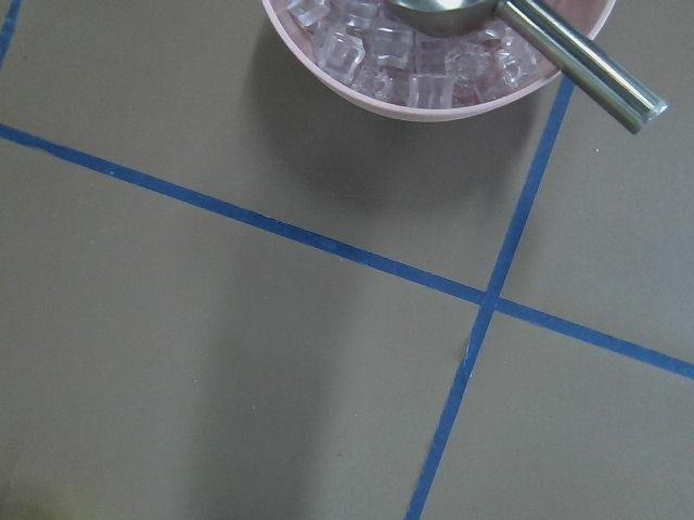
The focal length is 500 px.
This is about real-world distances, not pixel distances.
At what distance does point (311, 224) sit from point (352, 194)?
0.037m

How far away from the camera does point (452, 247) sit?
0.355 meters

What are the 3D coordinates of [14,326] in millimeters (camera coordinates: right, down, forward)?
(-245, 50, 368)

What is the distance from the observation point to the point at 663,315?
349mm

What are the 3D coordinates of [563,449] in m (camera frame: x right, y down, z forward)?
(0.150, 0.134, 0.350)

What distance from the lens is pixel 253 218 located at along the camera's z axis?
36.1 centimetres

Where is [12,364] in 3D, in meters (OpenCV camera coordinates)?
(-0.247, 0.078, 0.367)

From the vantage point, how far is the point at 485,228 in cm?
35.4

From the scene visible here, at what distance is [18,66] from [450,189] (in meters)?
0.330

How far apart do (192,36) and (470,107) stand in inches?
8.76

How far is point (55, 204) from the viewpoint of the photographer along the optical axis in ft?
1.205

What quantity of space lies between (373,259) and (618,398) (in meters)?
0.196

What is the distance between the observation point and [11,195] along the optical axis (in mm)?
369

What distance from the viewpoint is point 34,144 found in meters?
0.368

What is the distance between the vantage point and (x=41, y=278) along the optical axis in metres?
0.367

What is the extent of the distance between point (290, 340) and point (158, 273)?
10.7 centimetres

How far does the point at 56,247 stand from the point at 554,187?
14.22 inches

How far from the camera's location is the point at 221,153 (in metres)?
0.362
